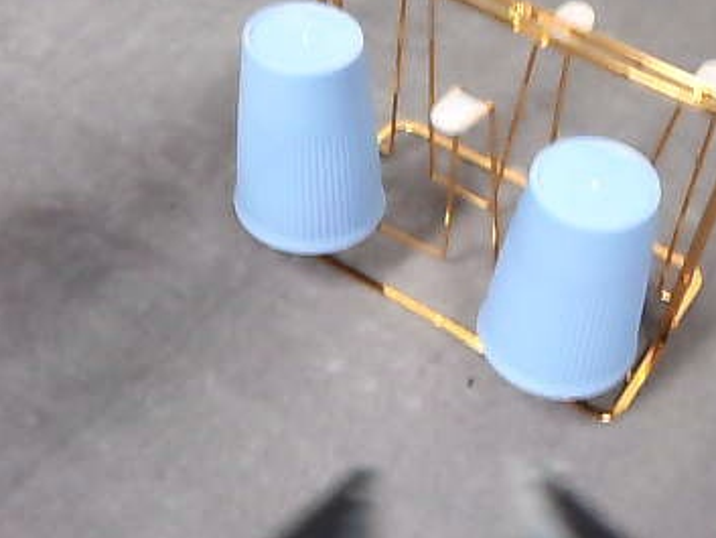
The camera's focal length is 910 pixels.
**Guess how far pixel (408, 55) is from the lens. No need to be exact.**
66 cm

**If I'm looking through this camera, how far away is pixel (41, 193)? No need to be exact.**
57 cm

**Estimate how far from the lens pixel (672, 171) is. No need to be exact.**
58 cm

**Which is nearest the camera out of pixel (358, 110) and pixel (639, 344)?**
Pixel (358, 110)

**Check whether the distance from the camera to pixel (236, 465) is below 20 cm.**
No

